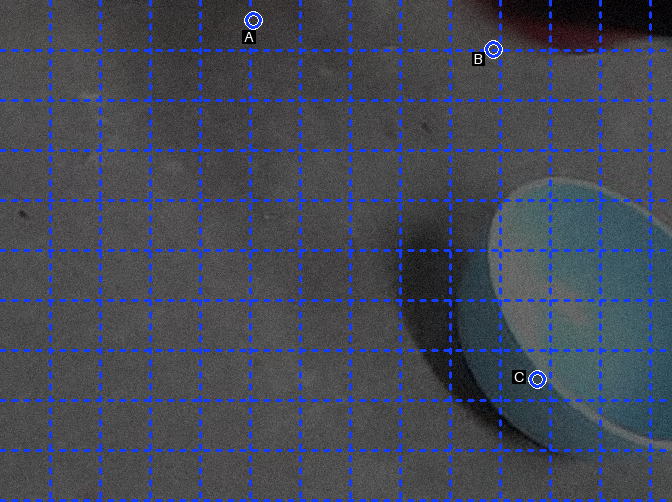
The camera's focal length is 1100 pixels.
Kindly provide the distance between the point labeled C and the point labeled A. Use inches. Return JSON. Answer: {"value_in": 8.9}
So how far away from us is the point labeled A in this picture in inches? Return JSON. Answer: {"value_in": 20.8}
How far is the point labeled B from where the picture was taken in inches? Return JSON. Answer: {"value_in": 24.1}
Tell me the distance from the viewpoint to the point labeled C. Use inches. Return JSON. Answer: {"value_in": 16.3}
